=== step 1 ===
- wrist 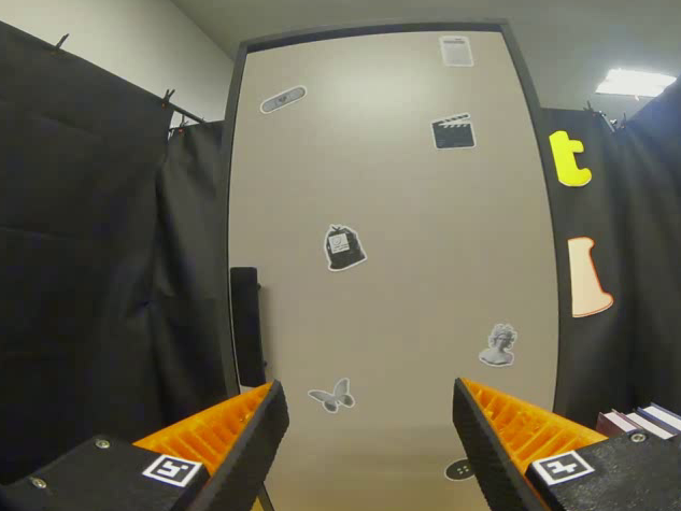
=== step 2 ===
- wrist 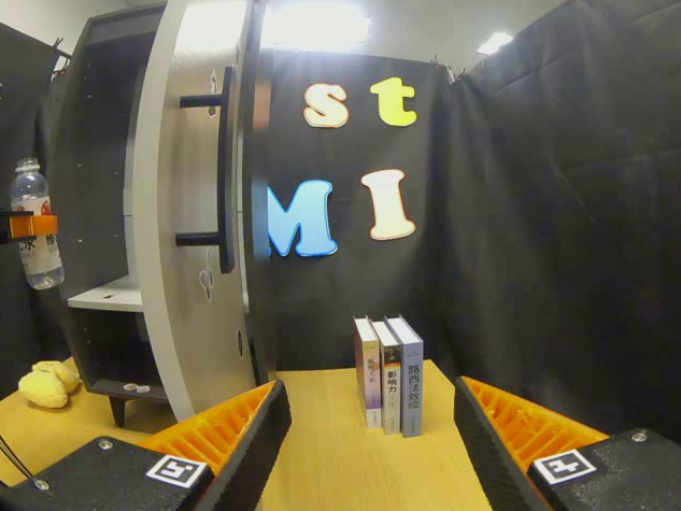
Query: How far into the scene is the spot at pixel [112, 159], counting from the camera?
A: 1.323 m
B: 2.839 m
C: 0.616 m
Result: C: 0.616 m
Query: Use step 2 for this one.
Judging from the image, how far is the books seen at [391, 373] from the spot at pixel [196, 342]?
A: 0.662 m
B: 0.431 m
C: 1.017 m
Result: B: 0.431 m
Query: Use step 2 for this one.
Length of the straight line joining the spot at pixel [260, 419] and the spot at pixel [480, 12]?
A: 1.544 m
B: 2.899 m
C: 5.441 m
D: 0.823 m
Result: B: 2.899 m
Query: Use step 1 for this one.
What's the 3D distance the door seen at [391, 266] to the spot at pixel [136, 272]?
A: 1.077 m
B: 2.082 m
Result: A: 1.077 m
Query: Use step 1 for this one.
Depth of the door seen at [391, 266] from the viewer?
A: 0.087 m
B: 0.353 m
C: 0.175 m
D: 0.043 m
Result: B: 0.353 m
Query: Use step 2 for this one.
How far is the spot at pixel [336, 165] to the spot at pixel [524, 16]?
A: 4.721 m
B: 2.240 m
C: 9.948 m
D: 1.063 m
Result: B: 2.240 m
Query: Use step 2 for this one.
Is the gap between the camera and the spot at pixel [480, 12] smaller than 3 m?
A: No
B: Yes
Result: B: Yes
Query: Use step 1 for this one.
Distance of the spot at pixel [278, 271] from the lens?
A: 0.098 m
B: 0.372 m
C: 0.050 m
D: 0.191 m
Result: B: 0.372 m
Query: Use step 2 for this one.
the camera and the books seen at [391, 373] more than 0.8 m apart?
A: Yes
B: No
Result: B: No
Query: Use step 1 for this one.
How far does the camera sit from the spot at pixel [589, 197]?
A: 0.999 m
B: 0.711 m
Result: A: 0.999 m
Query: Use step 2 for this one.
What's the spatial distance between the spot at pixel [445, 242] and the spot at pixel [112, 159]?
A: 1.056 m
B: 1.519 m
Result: A: 1.056 m
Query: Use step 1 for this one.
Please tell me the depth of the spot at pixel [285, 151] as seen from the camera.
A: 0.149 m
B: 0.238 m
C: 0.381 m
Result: C: 0.381 m
